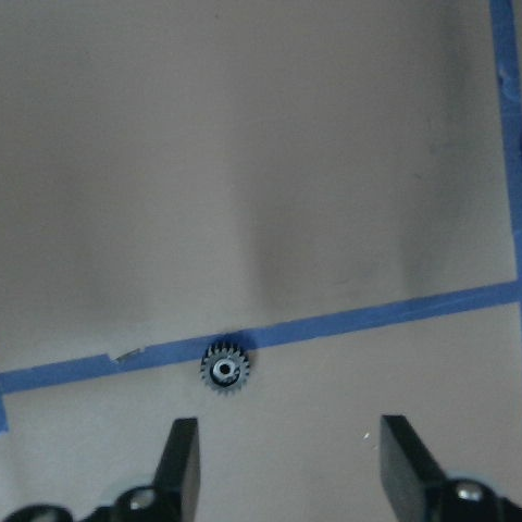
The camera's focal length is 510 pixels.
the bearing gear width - 0.021 meters
